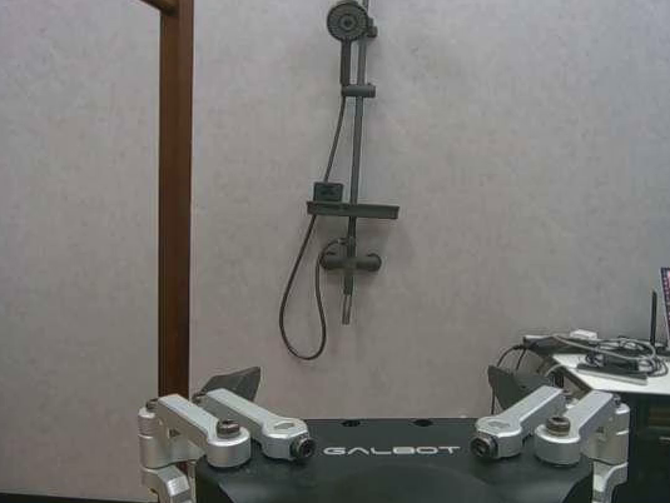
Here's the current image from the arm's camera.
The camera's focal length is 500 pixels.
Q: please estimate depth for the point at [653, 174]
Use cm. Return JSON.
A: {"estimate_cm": 150.2}
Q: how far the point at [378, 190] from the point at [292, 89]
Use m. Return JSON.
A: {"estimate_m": 0.415}
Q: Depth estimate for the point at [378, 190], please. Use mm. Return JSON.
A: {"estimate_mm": 1556}
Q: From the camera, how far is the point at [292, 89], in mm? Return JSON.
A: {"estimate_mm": 1549}
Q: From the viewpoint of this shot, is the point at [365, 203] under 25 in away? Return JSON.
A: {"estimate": false}
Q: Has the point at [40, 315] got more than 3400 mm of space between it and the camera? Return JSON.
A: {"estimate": false}
